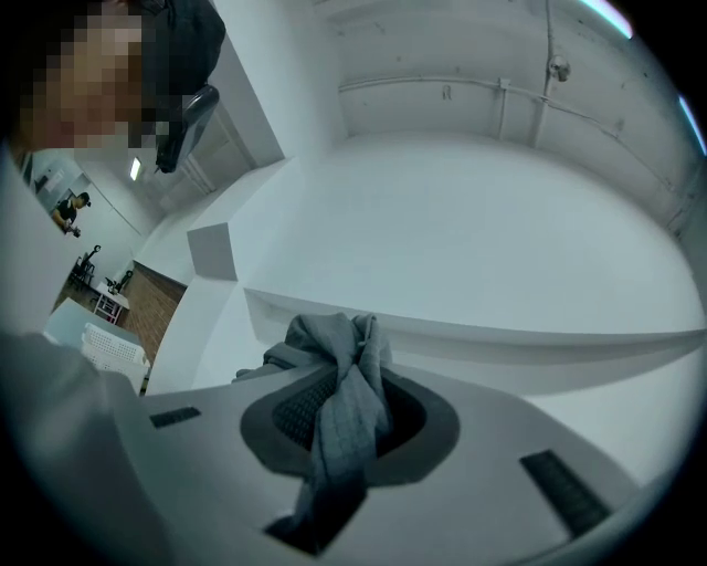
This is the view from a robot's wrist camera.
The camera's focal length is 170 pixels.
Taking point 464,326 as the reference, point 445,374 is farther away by 7.1 cm.
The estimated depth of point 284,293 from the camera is 46.0 cm.
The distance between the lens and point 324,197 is 69.6 cm.
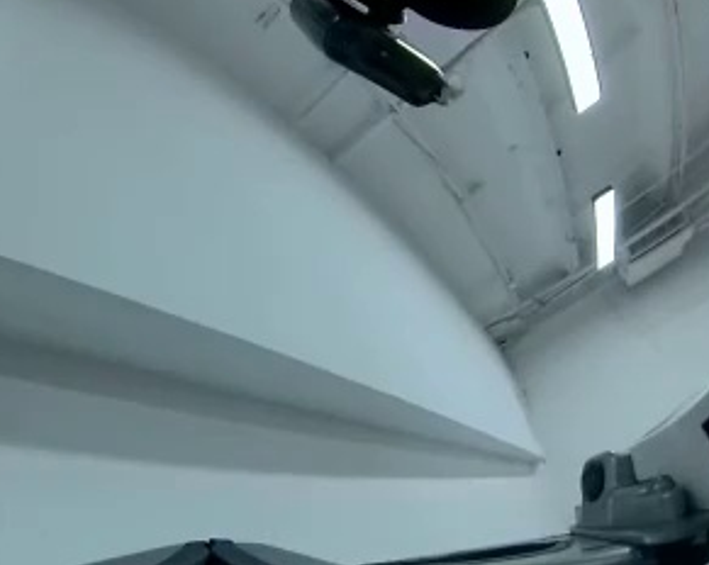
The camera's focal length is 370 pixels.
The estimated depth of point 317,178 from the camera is 156.1 cm.
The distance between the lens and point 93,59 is 68.6 cm.
